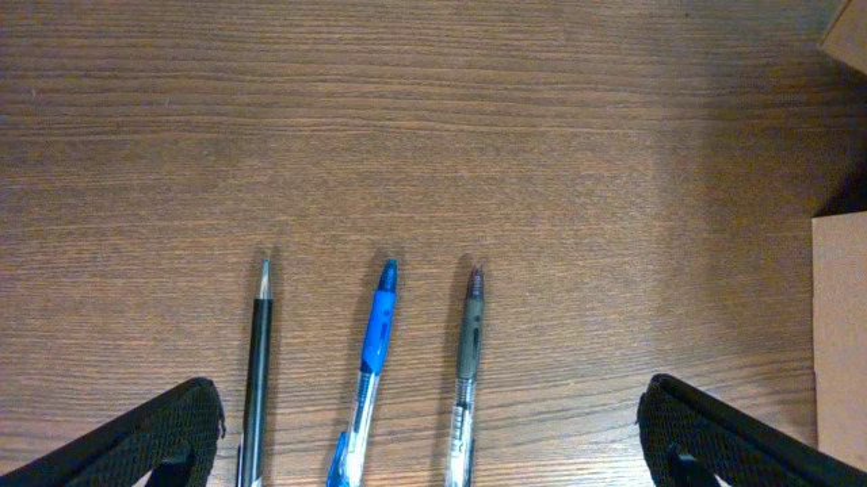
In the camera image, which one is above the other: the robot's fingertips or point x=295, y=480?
The robot's fingertips.
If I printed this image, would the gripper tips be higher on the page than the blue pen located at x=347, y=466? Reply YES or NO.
YES.
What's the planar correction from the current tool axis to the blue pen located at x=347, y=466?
Left by 4.2 cm, down by 12.1 cm.
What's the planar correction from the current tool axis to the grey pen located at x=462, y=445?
Right by 1.5 cm, down by 11.6 cm.
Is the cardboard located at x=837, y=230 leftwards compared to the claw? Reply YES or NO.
NO.
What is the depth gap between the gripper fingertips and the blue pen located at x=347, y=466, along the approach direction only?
7.5 cm.
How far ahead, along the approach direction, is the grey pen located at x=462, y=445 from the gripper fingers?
8.3 cm.
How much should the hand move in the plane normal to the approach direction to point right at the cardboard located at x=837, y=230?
Right by 22.0 cm, down by 2.5 cm.
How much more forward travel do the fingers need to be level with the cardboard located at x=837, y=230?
14.6 cm.
